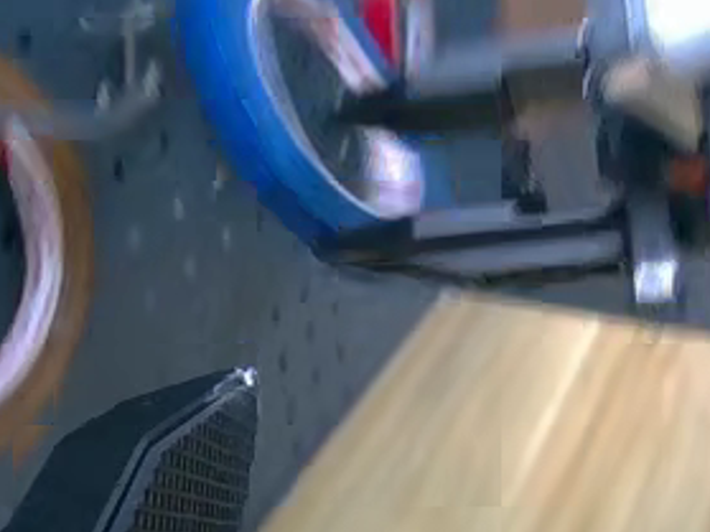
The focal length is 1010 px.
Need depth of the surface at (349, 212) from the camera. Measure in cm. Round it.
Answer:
26 cm from the camera.
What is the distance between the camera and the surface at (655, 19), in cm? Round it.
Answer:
It's about 18 cm away.
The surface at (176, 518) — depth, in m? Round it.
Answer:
It's about 0.08 m away.
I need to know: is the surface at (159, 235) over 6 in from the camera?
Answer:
Yep
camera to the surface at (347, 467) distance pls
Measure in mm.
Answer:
About 467 mm from the camera.
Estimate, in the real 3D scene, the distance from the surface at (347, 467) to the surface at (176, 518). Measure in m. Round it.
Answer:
I'd say 0.39 m.
